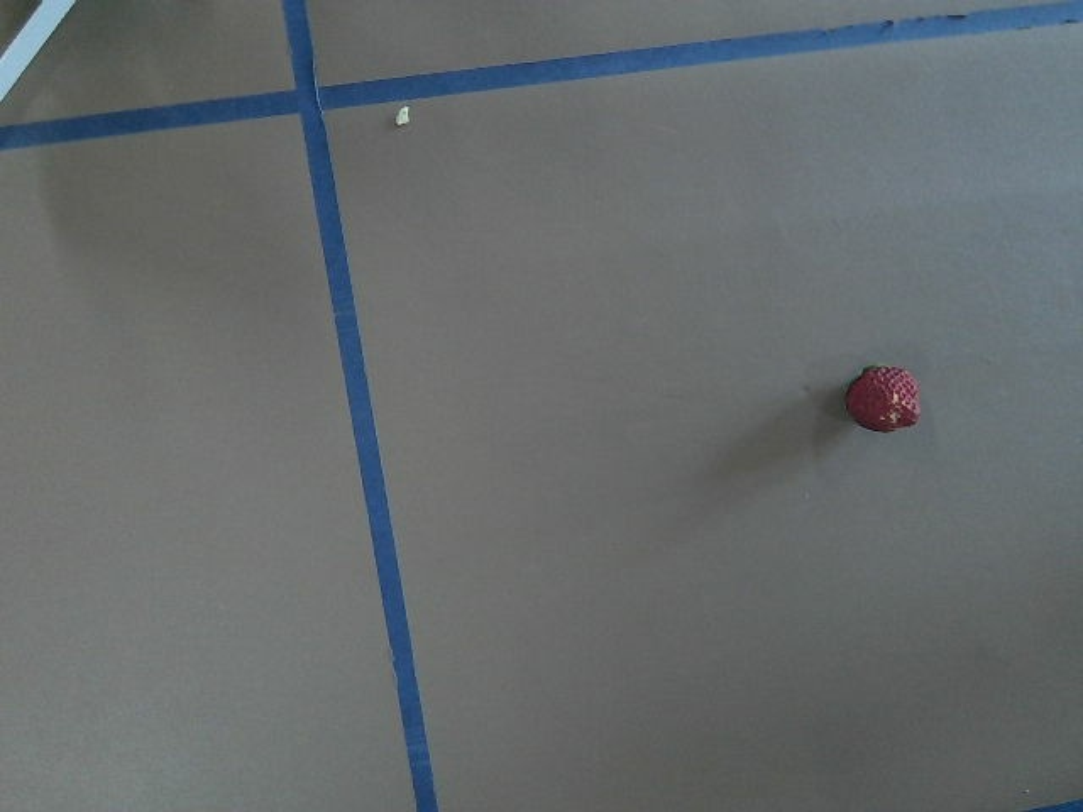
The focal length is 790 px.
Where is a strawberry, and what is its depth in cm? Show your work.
Position in the image: (882, 398)
Edges: (883, 367), (883, 432)
Size in the image = 432 - 367 = 65 px
Physical size ≈ 2.9 cm
Depth = focal length * physical size / size in the image = 790 * 2.9 / 65 = 35.2 cm
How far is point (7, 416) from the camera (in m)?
0.342
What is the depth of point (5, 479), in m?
0.344
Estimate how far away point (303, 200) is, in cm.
34.4
